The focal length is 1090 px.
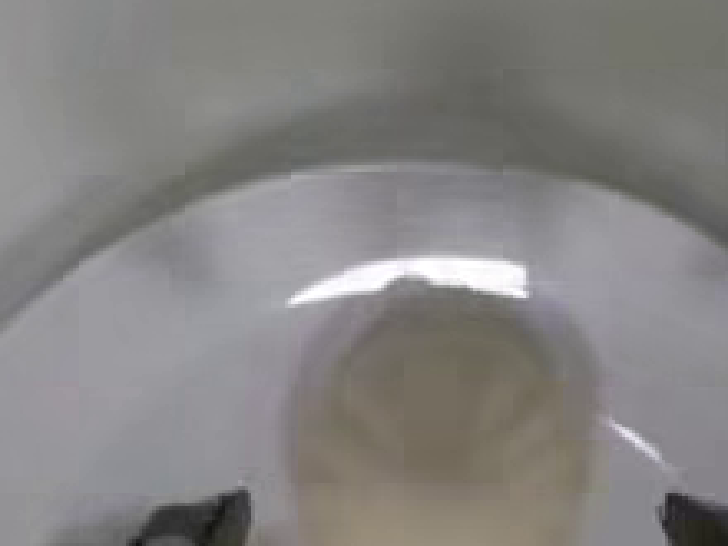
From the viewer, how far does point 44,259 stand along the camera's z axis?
308mm

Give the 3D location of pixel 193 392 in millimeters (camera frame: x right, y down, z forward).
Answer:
(-46, 32, 299)

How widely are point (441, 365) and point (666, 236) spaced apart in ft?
0.239

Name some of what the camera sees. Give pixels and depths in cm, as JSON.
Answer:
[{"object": "bun", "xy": [438, 435], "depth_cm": 30.5}]

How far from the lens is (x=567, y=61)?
1.055 feet

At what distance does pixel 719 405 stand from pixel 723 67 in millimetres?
102

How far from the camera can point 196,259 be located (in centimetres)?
29.5

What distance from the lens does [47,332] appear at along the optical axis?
288 mm

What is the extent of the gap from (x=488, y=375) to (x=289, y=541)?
71mm

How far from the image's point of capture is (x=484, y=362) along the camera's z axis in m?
0.305

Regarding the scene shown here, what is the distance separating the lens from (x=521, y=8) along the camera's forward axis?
322mm

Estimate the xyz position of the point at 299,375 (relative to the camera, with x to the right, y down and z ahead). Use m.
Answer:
(-0.018, 0.028, 0.302)

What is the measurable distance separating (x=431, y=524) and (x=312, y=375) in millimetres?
54

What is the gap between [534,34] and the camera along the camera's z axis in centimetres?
32.1

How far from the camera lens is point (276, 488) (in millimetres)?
301
